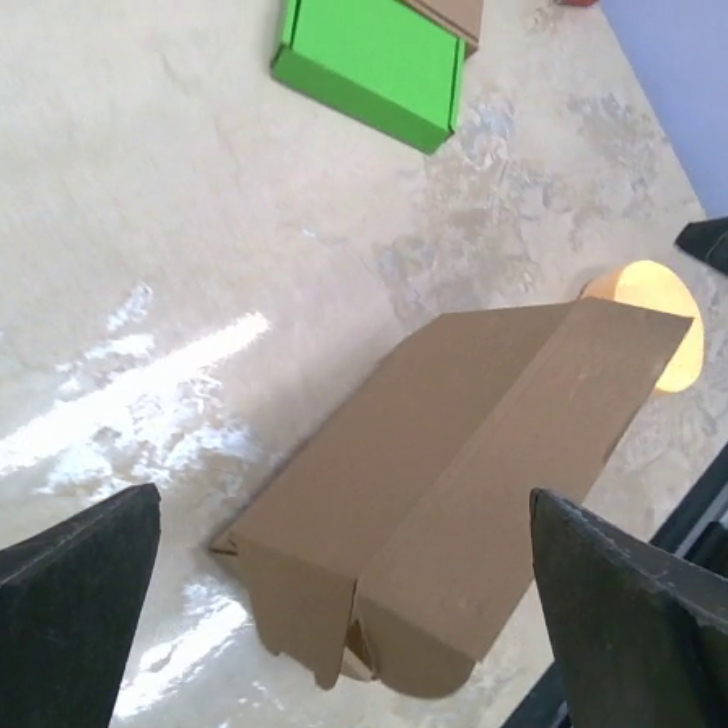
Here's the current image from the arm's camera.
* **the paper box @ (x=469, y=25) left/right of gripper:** right
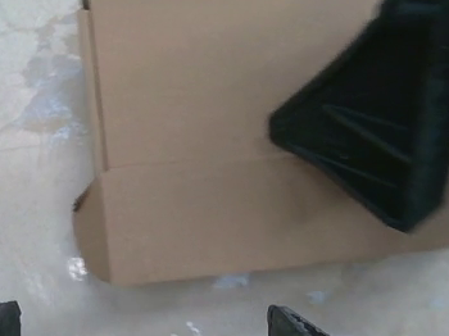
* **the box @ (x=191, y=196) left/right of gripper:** right
